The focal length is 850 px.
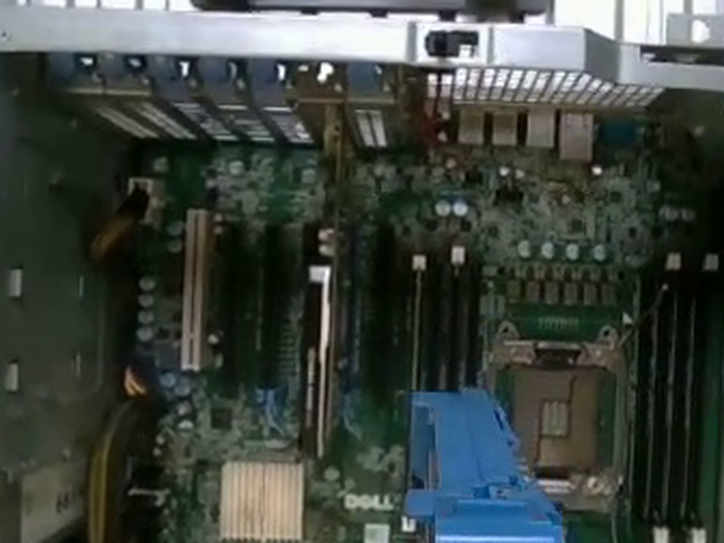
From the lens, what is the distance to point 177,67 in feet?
1.166

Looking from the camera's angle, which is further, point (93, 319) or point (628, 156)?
point (628, 156)

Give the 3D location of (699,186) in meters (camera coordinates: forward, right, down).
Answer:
(0.458, 0.186, -0.047)

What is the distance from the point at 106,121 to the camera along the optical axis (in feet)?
1.388

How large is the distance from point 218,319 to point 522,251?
0.170 m

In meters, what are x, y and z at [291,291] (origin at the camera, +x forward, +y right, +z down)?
(0.470, -0.038, 0.012)

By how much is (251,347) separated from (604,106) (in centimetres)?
22.6

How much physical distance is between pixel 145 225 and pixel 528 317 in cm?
21.6

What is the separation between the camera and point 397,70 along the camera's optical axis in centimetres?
35.1

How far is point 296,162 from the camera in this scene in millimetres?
474

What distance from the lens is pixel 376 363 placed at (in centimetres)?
46.4

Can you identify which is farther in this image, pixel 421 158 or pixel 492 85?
pixel 421 158

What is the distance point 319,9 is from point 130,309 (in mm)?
199

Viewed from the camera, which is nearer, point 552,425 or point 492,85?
point 492,85

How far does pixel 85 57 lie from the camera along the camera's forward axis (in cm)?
36.2

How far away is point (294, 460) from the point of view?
465mm

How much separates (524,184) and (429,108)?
0.228 feet

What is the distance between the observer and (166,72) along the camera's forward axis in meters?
0.356

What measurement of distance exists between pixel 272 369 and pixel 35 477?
137 mm

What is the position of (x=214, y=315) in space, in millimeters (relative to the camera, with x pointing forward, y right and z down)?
(470, -80, 25)

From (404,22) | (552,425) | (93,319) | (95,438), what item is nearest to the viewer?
(404,22)

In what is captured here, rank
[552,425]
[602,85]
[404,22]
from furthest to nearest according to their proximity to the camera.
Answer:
[552,425], [602,85], [404,22]

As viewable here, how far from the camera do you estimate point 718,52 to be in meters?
0.329
